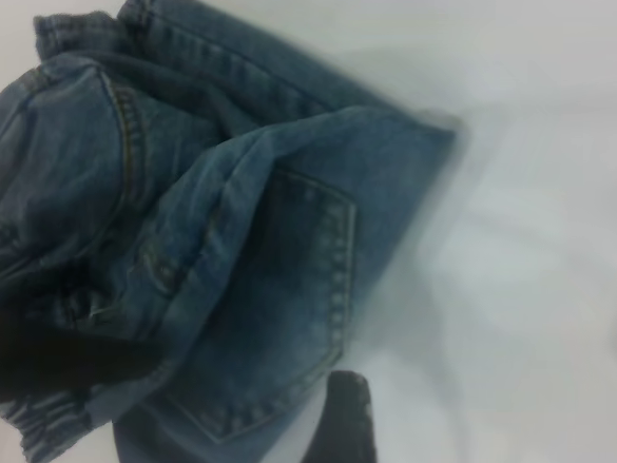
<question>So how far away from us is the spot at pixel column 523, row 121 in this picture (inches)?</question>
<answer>It's roughly 9.3 in from the lens.</answer>
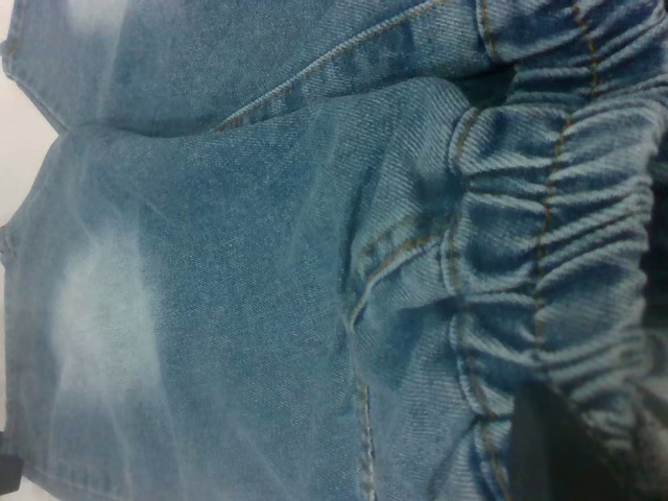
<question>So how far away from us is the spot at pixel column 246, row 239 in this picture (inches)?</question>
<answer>It's roughly 10.7 in from the lens.</answer>
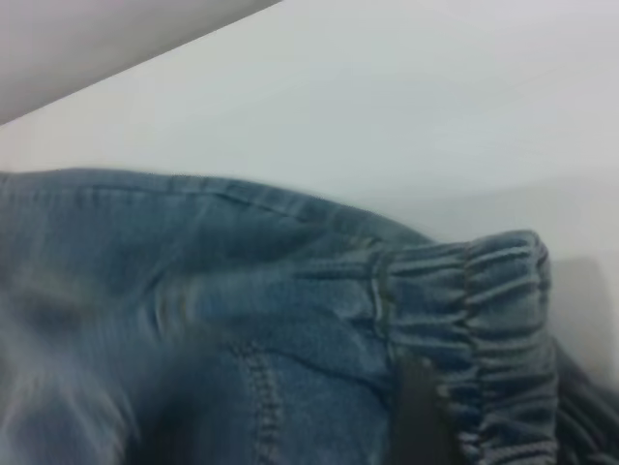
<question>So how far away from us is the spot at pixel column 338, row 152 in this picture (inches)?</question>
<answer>It's roughly 11.8 in from the lens.</answer>
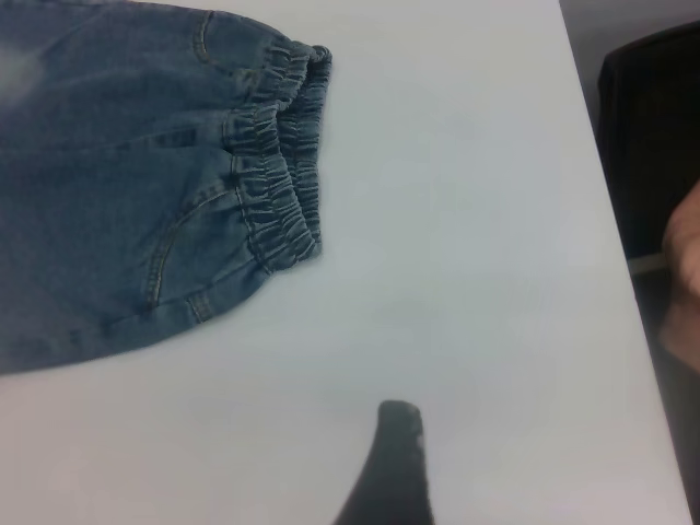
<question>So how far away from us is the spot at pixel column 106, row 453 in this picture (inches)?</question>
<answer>It's roughly 17.1 in from the lens.</answer>
